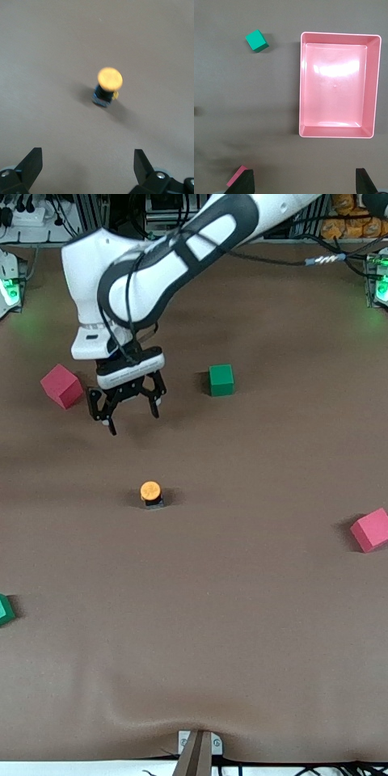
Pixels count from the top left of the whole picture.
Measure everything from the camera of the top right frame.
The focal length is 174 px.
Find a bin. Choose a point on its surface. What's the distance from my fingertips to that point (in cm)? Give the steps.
Where the fingertips would meet: pixel (305, 171), depth ≈ 16.4 cm
Bin: pixel (302, 85), depth ≈ 57.7 cm
Forward = object depth − fingertip depth = 57.7 − 16.4 = 41.3 cm
Right of the fingertips ≈ -3.7 cm
Down from the fingertips ≈ -13.6 cm
Straight-line distance = √(forward² + right² + down²) = √(41.3² + (-3.7)² + (-13.6)²) = 43.6 cm
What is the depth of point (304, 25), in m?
0.594
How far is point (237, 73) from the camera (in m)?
0.614
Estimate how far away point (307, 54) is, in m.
0.611
